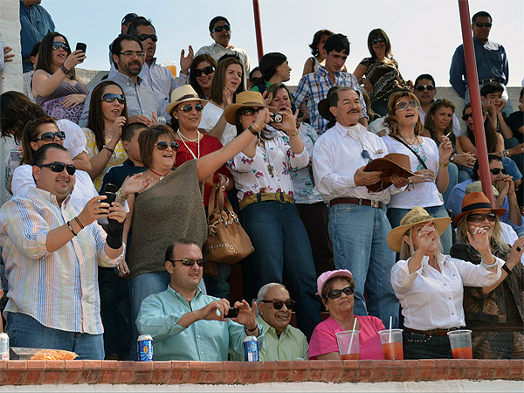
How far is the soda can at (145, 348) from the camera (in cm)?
1014.1
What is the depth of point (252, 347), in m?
10.734
